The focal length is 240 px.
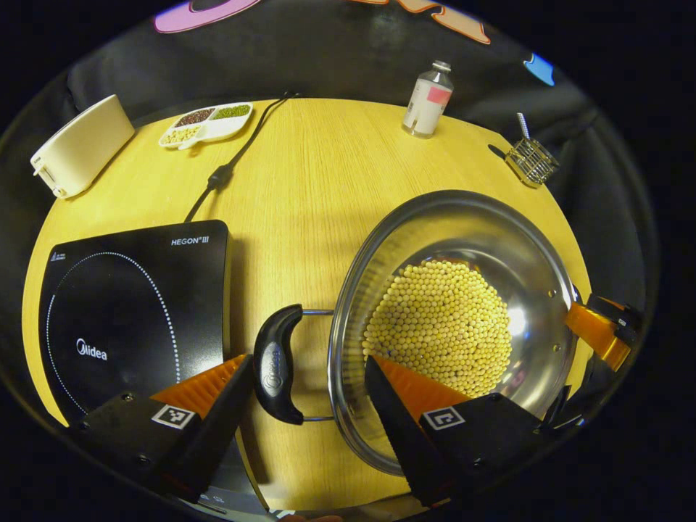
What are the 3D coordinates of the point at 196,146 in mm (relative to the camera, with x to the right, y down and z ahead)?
(-225, -207, 262)

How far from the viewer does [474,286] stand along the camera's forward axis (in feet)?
0.732

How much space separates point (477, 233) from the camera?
208 mm

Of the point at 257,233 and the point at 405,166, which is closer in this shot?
the point at 257,233

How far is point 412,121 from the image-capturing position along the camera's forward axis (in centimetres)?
32.5

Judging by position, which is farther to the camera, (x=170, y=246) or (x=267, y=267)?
(x=267, y=267)

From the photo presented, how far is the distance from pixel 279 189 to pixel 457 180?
26.7cm

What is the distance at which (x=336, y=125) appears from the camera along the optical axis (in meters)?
0.332

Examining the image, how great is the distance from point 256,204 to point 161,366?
205 mm

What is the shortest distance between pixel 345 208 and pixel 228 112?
311mm

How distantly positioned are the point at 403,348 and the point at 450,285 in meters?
0.086

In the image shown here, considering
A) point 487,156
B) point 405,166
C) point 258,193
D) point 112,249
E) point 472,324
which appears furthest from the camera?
point 487,156

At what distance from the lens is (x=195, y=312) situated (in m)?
0.130

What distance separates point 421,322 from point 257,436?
0.617ft

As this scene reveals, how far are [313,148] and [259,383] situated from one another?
1.054ft

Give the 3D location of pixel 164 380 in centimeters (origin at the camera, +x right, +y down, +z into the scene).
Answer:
(-12.3, 9.7, 10.2)

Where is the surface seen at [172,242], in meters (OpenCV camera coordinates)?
(-0.139, -0.018, 0.147)

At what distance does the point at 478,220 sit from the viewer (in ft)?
0.645

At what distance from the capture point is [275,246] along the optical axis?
0.218m

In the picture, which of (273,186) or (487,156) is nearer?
(273,186)

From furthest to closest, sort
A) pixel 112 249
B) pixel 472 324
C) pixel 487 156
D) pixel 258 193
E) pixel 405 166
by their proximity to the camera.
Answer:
pixel 487 156, pixel 405 166, pixel 258 193, pixel 472 324, pixel 112 249

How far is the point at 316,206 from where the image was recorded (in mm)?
248

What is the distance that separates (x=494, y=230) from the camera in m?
0.202
